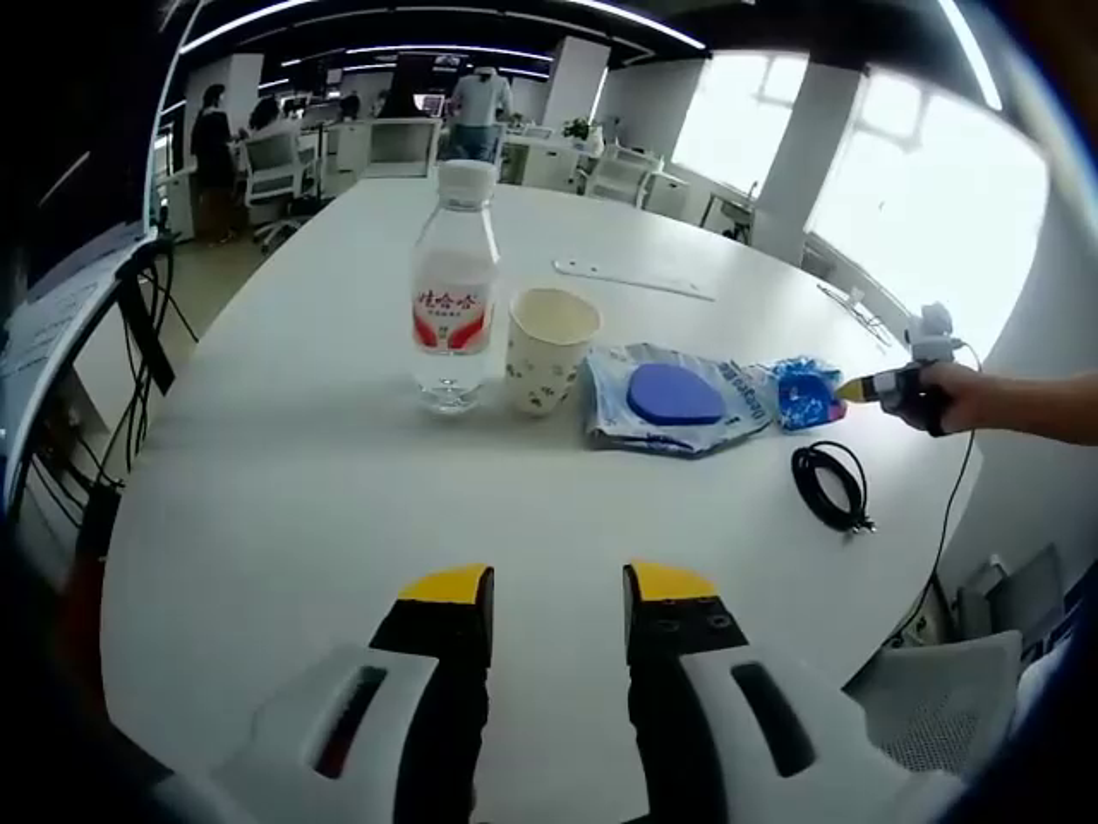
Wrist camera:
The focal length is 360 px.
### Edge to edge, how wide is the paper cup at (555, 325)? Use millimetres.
52 mm.

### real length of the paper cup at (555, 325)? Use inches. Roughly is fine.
4 in.

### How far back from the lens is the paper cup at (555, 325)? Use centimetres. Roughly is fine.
28 cm.

